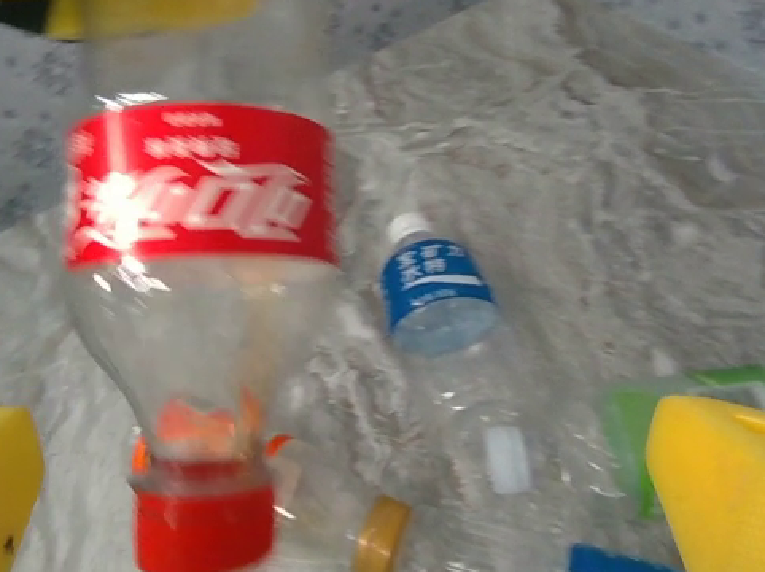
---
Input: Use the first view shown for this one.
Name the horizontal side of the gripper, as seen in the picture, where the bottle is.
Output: Left.
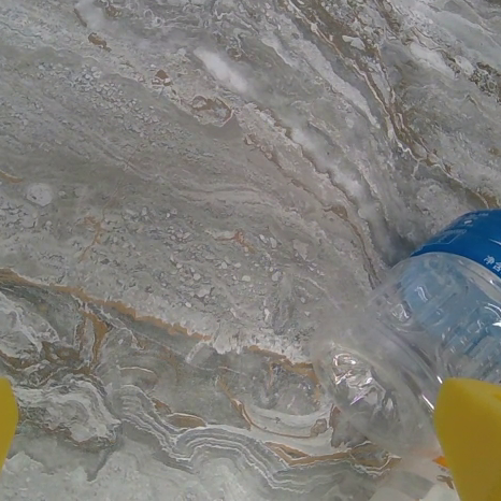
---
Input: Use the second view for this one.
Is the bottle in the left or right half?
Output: Right.
